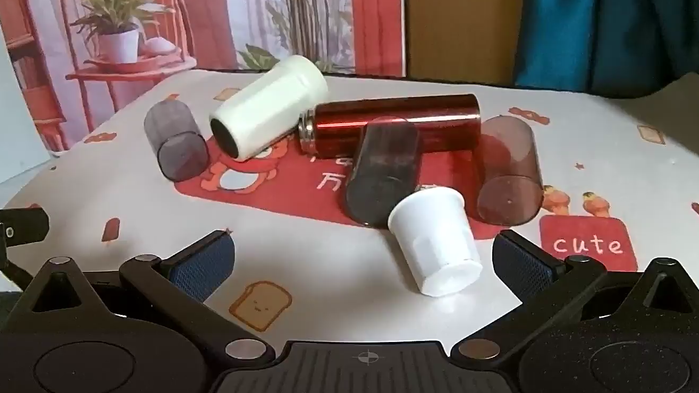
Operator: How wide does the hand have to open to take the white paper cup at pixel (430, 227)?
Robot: Around 0.053 m across.
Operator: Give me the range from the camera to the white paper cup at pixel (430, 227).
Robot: 0.287 m or so.
